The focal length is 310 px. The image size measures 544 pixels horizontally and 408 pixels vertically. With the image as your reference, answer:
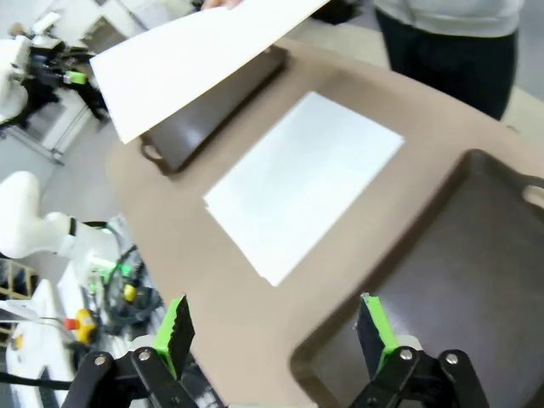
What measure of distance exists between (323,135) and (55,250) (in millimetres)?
733

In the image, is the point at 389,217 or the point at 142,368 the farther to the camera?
the point at 389,217

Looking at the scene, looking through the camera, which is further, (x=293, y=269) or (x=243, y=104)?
(x=243, y=104)

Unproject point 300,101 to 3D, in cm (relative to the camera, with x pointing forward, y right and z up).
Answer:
(56.9, 5.3, 21.6)

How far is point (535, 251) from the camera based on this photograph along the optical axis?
0.281 meters

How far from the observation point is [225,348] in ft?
1.413

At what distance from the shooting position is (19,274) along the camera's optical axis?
2.632 meters

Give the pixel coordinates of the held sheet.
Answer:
(196,59)

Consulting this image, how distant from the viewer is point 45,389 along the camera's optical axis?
2.125 feet

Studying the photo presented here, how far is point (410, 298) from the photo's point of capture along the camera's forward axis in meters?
0.340

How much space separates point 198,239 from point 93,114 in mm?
3747

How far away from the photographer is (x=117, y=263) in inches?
31.33

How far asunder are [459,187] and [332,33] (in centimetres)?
214.4

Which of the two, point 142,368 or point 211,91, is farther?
point 211,91

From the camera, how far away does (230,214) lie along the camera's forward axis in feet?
1.736

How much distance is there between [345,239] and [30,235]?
716mm

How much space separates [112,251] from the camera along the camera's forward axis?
0.816m

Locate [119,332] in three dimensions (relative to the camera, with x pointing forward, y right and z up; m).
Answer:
(0.730, -0.423, -0.330)
